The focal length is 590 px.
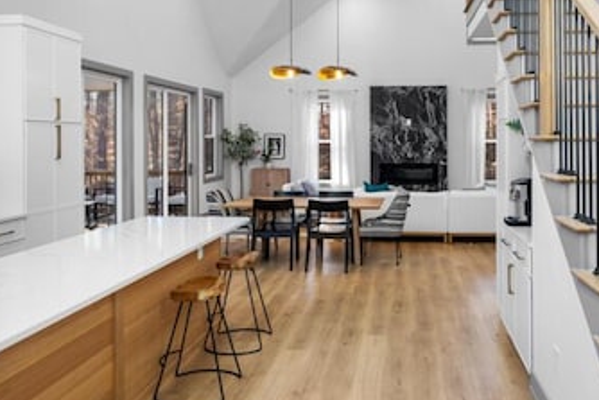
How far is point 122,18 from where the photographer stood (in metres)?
6.66

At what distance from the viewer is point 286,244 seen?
8.30 meters

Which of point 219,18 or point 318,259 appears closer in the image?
point 318,259

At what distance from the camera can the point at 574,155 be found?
236cm

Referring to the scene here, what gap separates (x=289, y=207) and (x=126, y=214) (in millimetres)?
1887

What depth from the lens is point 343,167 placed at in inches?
401

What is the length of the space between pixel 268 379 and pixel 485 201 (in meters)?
5.34

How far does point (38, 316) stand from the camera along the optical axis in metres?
2.11

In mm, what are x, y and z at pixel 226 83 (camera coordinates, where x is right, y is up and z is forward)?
(-1215, 2016, 10237)

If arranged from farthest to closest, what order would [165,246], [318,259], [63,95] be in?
[318,259], [63,95], [165,246]

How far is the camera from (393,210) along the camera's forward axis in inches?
270

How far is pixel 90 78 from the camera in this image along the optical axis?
6.43 metres

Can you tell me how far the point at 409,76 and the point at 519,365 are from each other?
277 inches

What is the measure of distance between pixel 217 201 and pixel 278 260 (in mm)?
1074

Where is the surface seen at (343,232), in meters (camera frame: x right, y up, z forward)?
(0.55, -0.38, 7.21)

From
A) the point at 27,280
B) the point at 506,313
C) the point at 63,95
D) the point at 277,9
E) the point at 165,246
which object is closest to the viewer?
the point at 27,280

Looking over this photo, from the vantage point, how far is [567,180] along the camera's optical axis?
2.30 meters

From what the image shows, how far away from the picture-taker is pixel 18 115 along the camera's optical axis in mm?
4534

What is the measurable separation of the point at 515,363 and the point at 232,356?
1852 millimetres

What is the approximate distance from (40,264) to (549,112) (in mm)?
2450

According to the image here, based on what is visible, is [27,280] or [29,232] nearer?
[27,280]

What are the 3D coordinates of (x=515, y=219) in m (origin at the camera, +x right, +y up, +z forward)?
(1.38, -0.13, 3.62)

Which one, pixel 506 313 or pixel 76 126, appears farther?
pixel 76 126
